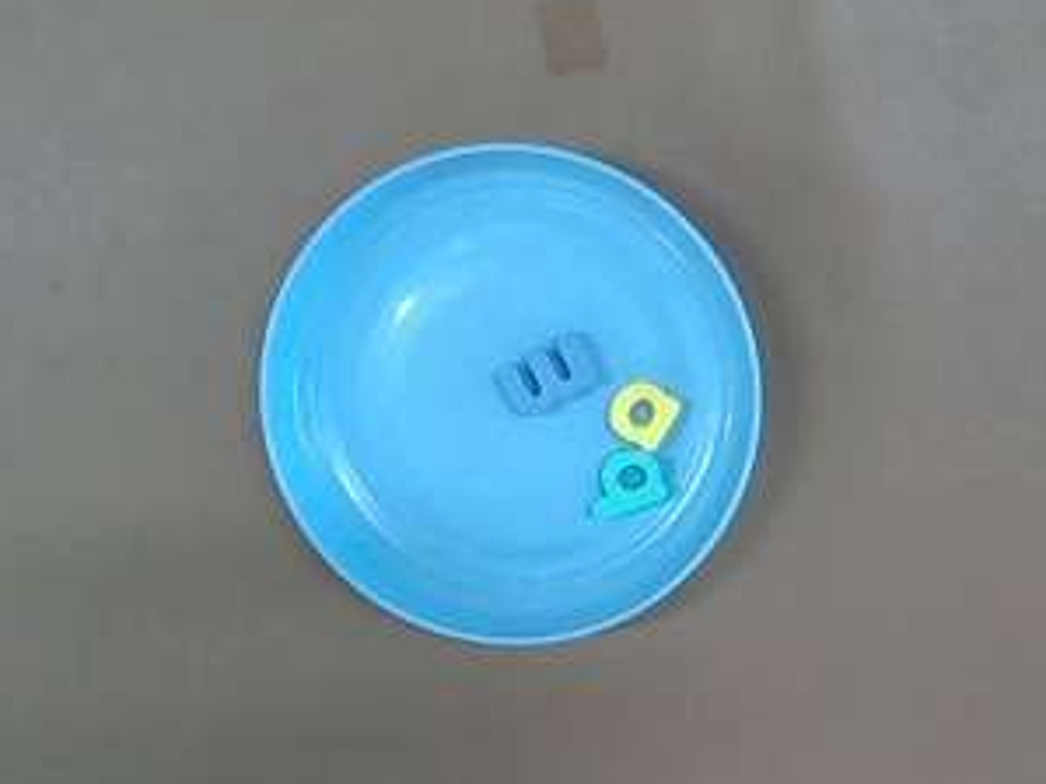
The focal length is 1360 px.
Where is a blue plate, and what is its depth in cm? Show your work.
Pixel: (470, 316)
Edges: (512, 145), (512, 642)
Span in the image = 642 - 145 = 497 px
True span ~ 19.9 cm
Depth = focal length * true span / span in the image = 1360 * 19.9 / 497 = 54.5 cm
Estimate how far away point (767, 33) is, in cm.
53.9
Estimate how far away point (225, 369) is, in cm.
56.1
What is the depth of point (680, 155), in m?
0.546
